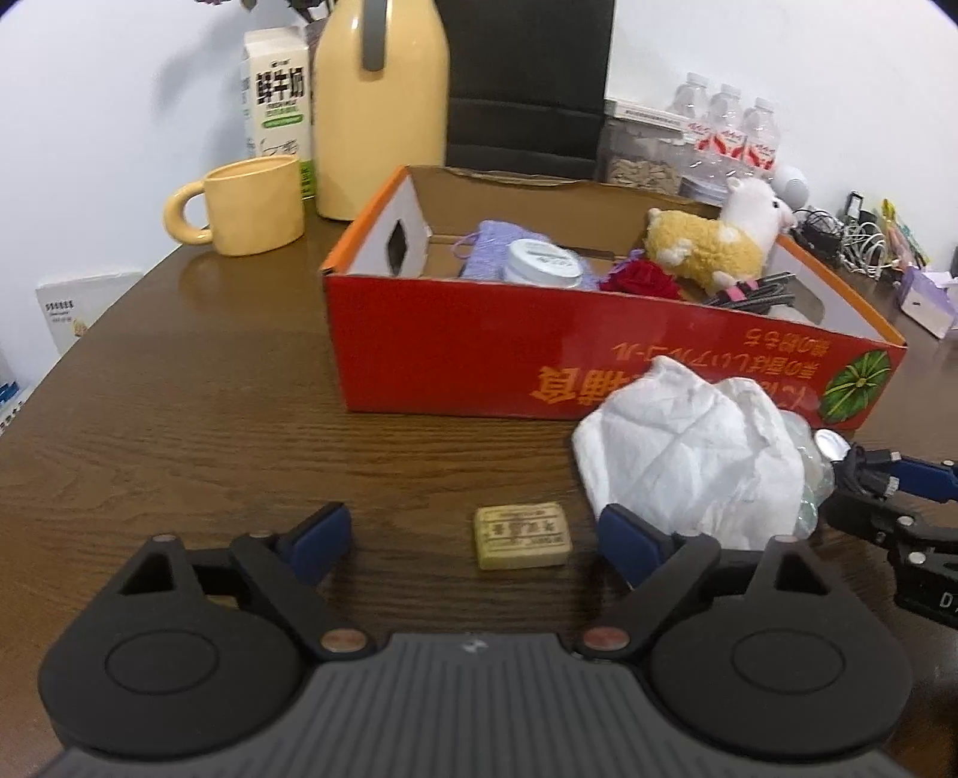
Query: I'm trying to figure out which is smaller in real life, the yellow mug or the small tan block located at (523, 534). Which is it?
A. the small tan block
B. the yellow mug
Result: A.
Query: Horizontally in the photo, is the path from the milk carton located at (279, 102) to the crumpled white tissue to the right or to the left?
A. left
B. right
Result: B.
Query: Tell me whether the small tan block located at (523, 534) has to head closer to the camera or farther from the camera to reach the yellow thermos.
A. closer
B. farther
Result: B.
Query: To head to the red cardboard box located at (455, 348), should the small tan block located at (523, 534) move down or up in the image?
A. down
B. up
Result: B.
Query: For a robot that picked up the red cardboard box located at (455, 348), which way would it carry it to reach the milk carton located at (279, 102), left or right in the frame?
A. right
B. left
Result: B.
